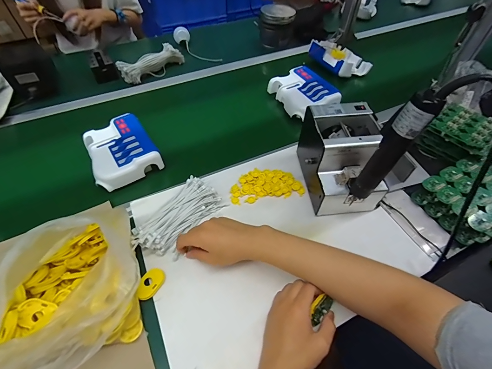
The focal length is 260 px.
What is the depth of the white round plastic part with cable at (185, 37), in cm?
97.6
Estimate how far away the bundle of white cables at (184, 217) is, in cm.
51.8
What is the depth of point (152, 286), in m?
0.45
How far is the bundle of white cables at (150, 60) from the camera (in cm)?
87.8
